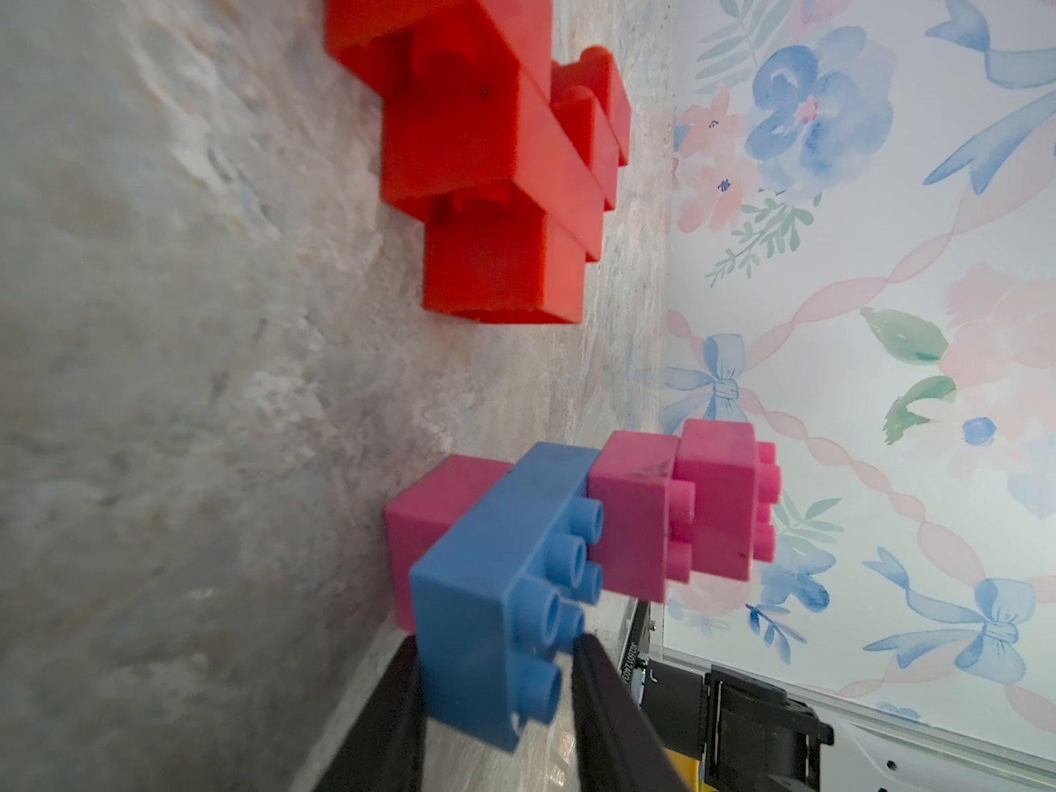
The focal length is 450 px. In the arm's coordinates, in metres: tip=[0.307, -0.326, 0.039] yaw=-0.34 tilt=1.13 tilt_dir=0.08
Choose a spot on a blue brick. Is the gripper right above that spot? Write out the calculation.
Blue brick: pixel (493, 600)
Going straight down, the gripper lands at: (415, 622)
Offset right in the image ~ -0.020 m (measured in the arm's xy plane; from this camera angle, the point appears right of the landing spot)
Offset up in the image ~ 0.023 m
Image right, in the arm's axes = (cos(yaw), sin(yaw)) = (cos(-0.34), sin(-0.34)) = (0.943, -0.333)
Image up, in the arm's axes = (-sin(yaw), cos(yaw)) = (0.333, 0.943)
Move = offset right * image right + offset up * image up = -0.020 * (0.943, -0.333) + 0.023 * (0.333, 0.943) = (-0.011, 0.028) m
New position = tip + move = (0.307, -0.326) + (-0.011, 0.028) = (0.296, -0.298) m
Length of the move = sqrt((-0.011)**2 + 0.028**2) = 0.030 m
Lined up (within 0.02 m)? 0.030 >= 0.02, so no
